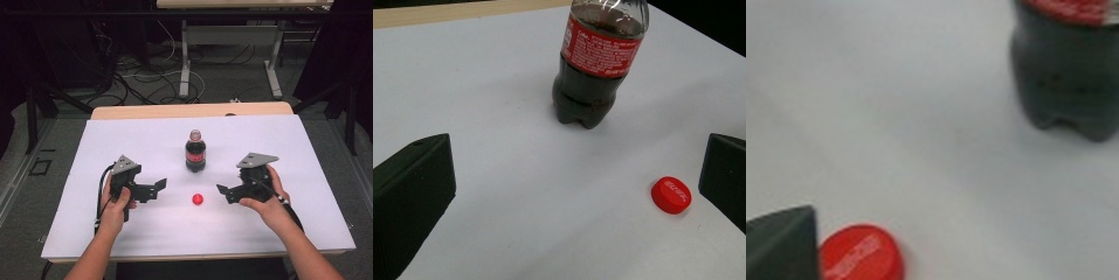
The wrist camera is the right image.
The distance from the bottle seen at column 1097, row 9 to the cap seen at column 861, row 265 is 11 centimeters.
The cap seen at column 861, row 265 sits 19 centimeters from the camera.
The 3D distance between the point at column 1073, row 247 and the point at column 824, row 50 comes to 16 centimeters.
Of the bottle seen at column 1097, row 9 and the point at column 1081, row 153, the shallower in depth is the bottle seen at column 1097, row 9.
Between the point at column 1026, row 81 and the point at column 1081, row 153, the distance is 4 centimeters.
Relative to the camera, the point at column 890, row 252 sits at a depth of 20 centimeters.
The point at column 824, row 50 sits 29 centimeters from the camera.
